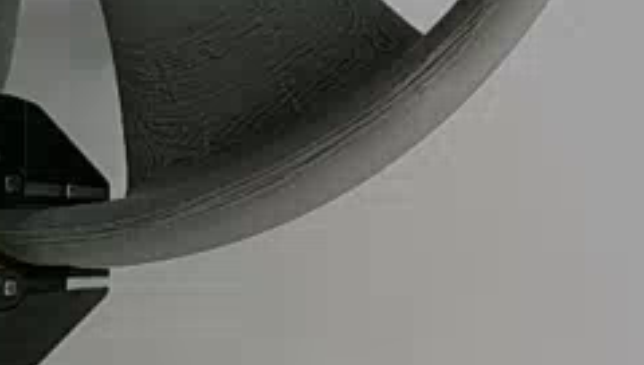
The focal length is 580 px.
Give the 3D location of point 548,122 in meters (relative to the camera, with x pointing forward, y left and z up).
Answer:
(0.322, -0.126, 0.033)

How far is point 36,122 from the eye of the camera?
0.421 ft

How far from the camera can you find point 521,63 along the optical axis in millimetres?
329

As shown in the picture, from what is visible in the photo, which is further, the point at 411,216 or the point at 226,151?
the point at 411,216

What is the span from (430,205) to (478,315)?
0.066m

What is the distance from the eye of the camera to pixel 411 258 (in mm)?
315

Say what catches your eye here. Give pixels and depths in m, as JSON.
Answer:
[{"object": "wheel", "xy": [237, 124], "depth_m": 0.143}]

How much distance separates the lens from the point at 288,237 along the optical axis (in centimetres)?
32.1

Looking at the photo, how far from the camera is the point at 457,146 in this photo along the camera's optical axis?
0.323 m

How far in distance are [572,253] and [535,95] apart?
0.297ft

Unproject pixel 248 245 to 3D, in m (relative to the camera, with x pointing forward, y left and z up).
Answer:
(0.321, 0.041, -0.035)

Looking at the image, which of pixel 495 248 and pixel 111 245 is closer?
pixel 111 245

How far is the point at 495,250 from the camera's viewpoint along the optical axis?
313 mm

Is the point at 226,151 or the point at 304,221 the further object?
the point at 304,221

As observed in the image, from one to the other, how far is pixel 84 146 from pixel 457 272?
221 millimetres

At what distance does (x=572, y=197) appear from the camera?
315 mm

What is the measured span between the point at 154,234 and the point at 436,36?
7.1cm

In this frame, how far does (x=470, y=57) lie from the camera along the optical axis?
11.8 centimetres
